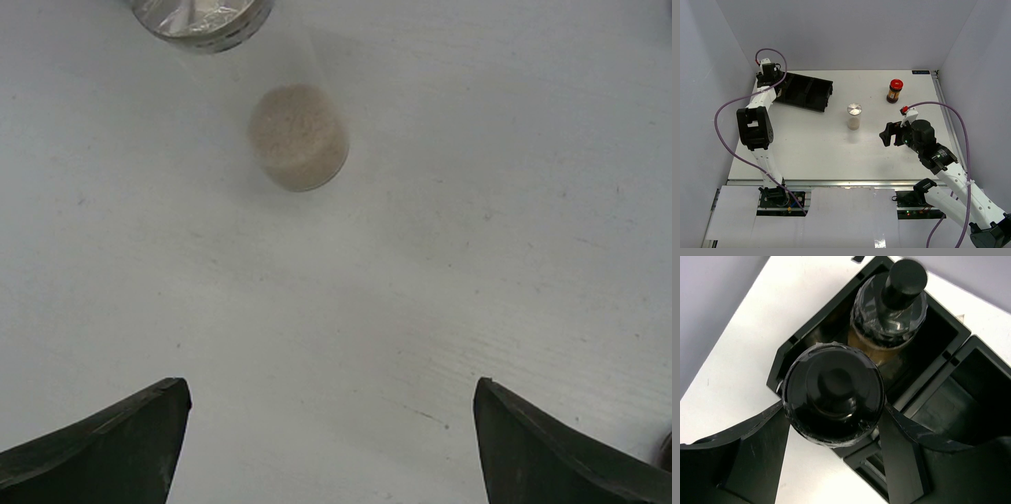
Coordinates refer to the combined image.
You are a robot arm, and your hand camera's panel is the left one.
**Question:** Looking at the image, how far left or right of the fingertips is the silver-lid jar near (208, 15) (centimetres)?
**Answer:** 5.5 left

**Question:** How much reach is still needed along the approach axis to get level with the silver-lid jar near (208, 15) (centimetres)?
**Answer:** 16.0

